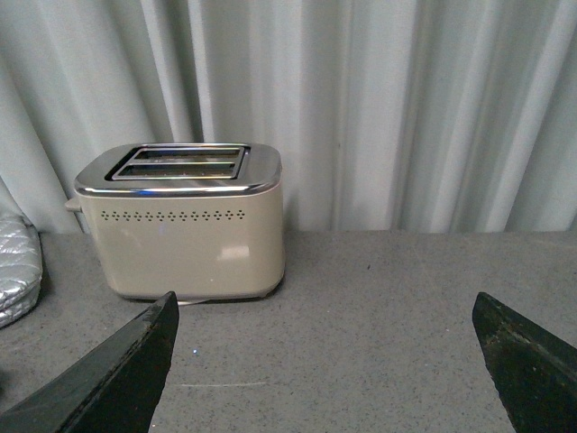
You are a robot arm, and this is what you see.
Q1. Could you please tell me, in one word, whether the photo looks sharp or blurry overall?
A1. Sharp

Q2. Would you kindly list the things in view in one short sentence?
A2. There is a cream toaster with a metallic top, a pale curtain, a grey speckled surface, a silvery crinkled item at the left edge and two dark gripper fingers.

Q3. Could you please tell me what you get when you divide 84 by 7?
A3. It is twelve.

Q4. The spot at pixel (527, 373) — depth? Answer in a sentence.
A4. The distance from the camera to the spot at pixel (527, 373) comes out to 0.079 m.

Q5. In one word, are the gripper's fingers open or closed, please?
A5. Open

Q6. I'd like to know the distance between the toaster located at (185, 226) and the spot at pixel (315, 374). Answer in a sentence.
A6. The segment joining the toaster located at (185, 226) and the spot at pixel (315, 374) has a length of 0.226 m.

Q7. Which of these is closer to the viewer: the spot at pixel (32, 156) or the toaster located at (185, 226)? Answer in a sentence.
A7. From the camera's viewpoint, the closer of the spot at pixel (32, 156) and the toaster located at (185, 226) is the toaster located at (185, 226).

